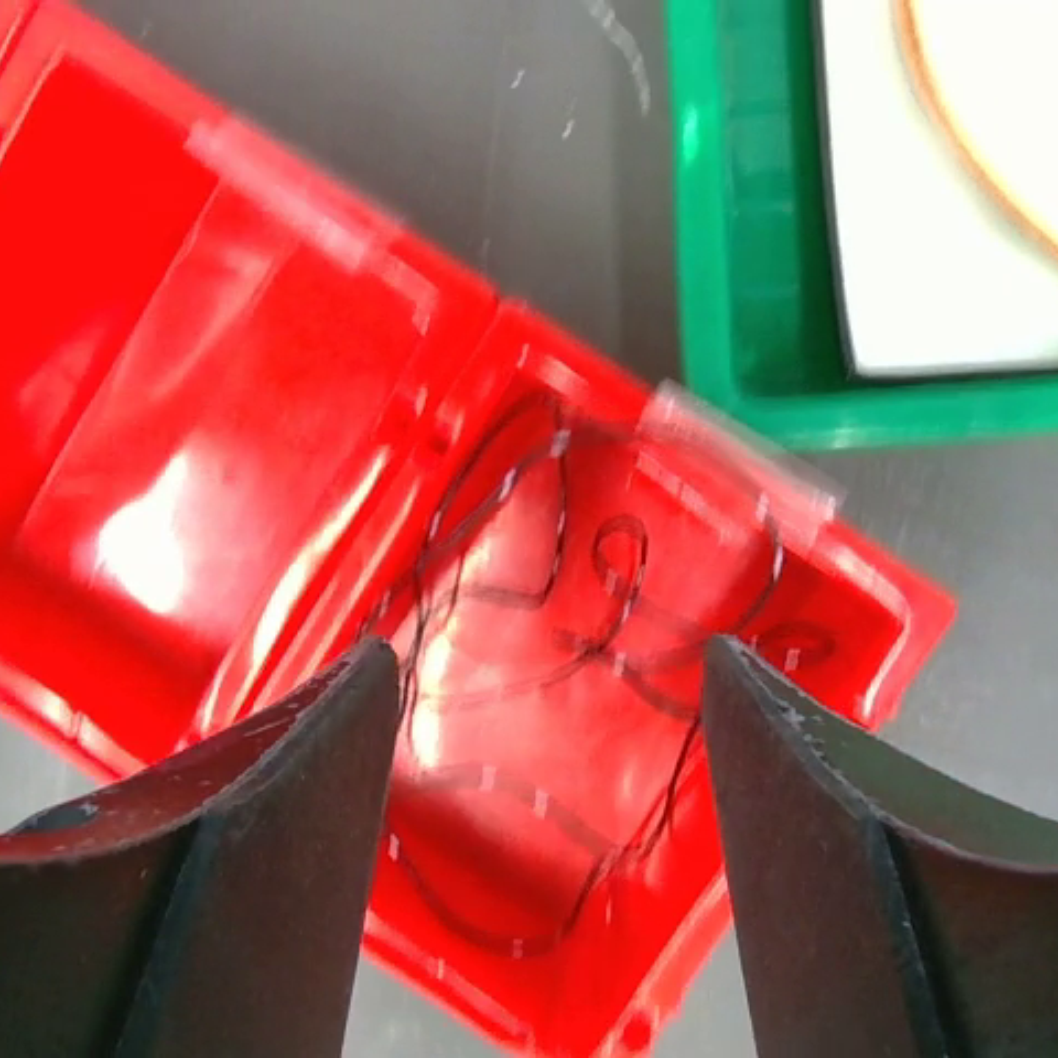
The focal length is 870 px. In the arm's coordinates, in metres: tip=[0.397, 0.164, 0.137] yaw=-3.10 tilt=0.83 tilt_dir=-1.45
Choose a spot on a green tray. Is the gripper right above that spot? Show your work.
Green tray: at (763, 351)
Going straight down, the gripper lands at: (585, 584)
Offset right in the picture ≈ 0.053 m
Offset up in the picture ≈ 0.071 m
Picture right, in the arm's axes = (cos(yaw), sin(yaw)) = (cos(-3.10), sin(-3.10)) = (-0.999, -0.042)
Picture up, in the arm's axes = (-sin(yaw), cos(yaw)) = (0.042, -0.999)
Move = offset right × picture right + offset up × picture up = 0.053 × (-0.999, -0.042) + 0.071 × (0.042, -0.999) = (-0.050, -0.073) m
Target = tip + move = (0.397, 0.164) + (-0.050, -0.073) = (0.347, 0.091) m
Length of the move = √((-0.050)² + (-0.073)²) = 0.088 m
Lined up (within 0.02 m)? 0.088 ≥ 0.02, so no
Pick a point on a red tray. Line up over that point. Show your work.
Red tray: at (201, 428)
Going straight down, the gripper lands at: (585, 584)
Offset right in the picture ≈ -0.120 m
Offset up in the picture ≈ 0.048 m
Picture right, in the arm's axes = (cos(yaw), sin(yaw)) = (cos(-3.10), sin(-3.10)) = (-0.999, -0.042)
Picture up, in the arm's axes = (-sin(yaw), cos(yaw)) = (0.042, -0.999)
Move = offset right × picture right + offset up × picture up = -0.120 × (-0.999, -0.042) + 0.048 × (0.042, -0.999) = (0.122, -0.043) m
Target = tip + move = (0.397, 0.164) + (0.122, -0.043) = (0.519, 0.121) m
Length of the move = √(0.122² + (-0.043)²) = 0.129 m
Lined up already (within 0.02 m)? 0.129 ≥ 0.02, so no
